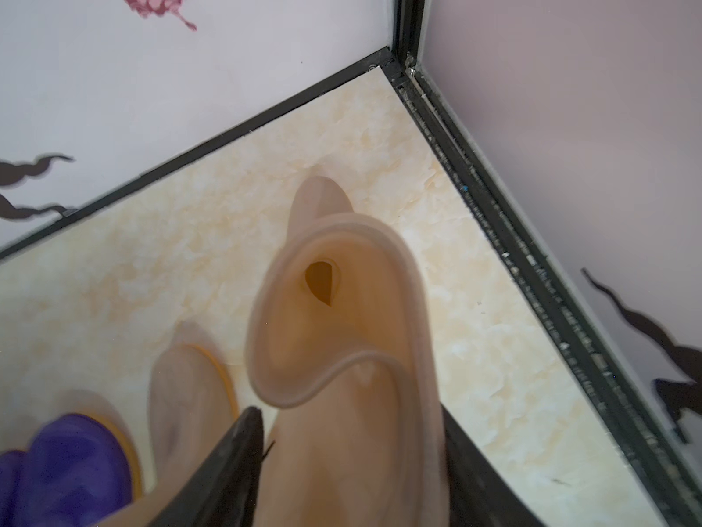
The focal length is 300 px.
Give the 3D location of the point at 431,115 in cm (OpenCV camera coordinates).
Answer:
(11.3, -19.6, 41.7)

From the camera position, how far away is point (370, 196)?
14.93 inches

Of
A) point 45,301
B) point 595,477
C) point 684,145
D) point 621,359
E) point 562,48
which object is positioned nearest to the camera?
point 684,145

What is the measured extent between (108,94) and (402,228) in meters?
0.389

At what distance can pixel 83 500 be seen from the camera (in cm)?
28.2

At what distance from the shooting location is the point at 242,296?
0.365m

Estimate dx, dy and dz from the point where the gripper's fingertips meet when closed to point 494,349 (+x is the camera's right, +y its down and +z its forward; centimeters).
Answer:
(15.7, 3.9, 23.0)

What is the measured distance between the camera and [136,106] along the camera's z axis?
0.368 m

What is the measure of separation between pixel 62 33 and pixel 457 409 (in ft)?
1.777

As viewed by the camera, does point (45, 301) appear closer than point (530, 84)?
No

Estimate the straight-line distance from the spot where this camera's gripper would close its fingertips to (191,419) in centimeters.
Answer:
26.6

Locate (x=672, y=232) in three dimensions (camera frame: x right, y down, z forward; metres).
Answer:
(0.257, -0.023, 0.243)

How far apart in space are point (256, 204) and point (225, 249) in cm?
6.9

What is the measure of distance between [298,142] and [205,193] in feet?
0.477

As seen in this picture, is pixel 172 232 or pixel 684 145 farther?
pixel 172 232

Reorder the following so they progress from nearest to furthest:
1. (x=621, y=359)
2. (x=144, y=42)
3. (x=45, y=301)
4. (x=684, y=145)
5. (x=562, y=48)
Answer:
(x=684, y=145)
(x=562, y=48)
(x=144, y=42)
(x=621, y=359)
(x=45, y=301)

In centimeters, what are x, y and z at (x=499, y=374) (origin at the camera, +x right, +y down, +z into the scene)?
(15.6, 10.9, 32.2)

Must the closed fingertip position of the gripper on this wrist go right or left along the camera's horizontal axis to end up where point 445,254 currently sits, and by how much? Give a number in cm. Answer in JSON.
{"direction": "right", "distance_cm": 11.4}

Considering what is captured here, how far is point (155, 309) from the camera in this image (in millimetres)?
371

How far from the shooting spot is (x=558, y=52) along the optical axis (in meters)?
0.258

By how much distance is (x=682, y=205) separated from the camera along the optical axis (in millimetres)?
228

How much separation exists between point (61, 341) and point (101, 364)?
6.8 cm

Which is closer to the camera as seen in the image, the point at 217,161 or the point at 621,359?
the point at 621,359

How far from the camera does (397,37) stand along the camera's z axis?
1.408 ft

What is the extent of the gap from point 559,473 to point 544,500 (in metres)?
0.028

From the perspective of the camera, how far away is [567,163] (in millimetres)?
301

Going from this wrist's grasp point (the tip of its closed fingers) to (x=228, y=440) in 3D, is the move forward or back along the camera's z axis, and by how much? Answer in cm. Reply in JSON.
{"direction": "back", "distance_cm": 2.6}
